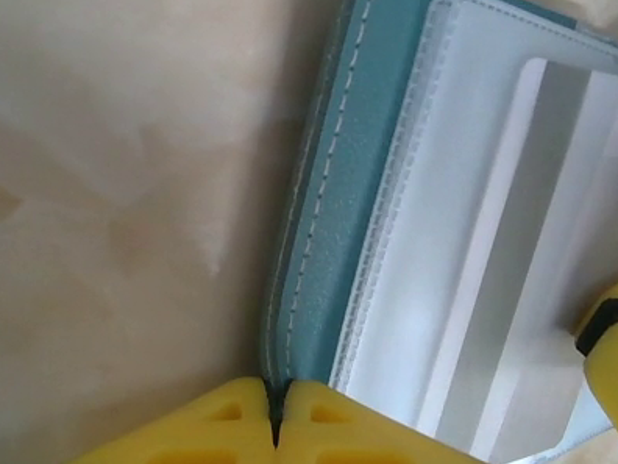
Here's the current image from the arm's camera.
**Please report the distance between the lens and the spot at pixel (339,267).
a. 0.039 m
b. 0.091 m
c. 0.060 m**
b

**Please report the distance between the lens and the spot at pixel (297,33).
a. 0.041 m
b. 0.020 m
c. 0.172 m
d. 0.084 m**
d

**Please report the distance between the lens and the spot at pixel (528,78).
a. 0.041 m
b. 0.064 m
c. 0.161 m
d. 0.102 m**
d

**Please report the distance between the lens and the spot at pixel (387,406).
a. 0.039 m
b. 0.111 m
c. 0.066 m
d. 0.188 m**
b

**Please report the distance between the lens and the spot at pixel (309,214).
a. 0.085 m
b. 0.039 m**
a

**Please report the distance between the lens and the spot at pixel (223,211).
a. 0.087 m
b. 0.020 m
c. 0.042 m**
a

